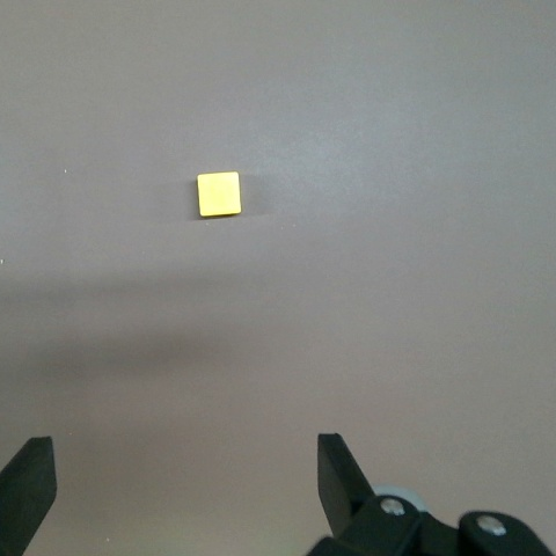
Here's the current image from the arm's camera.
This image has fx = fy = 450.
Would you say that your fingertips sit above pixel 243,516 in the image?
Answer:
Yes.
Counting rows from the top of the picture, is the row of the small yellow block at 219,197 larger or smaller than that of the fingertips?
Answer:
The row number is smaller for the small yellow block at 219,197.
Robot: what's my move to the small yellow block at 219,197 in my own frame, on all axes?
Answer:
Should be 1.9 centimetres right, 11.5 centimetres up and 40.4 centimetres forward.
